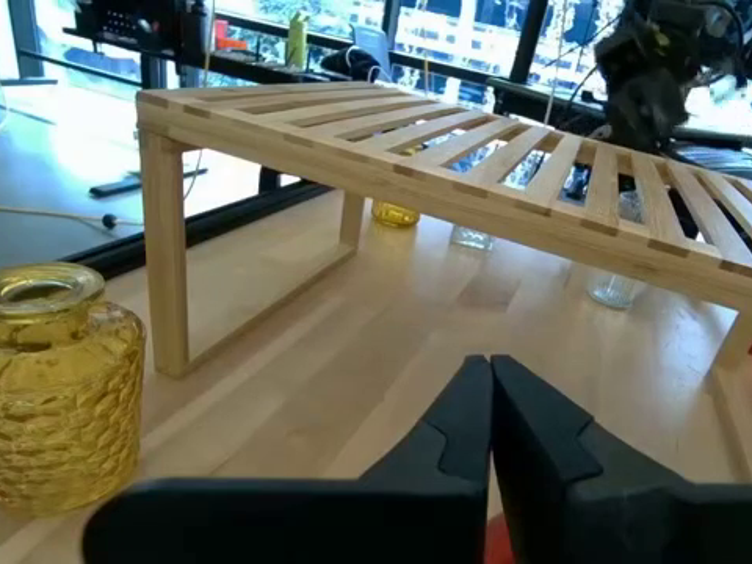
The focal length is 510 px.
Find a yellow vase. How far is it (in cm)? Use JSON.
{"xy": [38, 361], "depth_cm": 19.3}
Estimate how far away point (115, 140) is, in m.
3.35
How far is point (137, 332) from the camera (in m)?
0.23
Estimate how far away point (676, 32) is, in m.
0.47
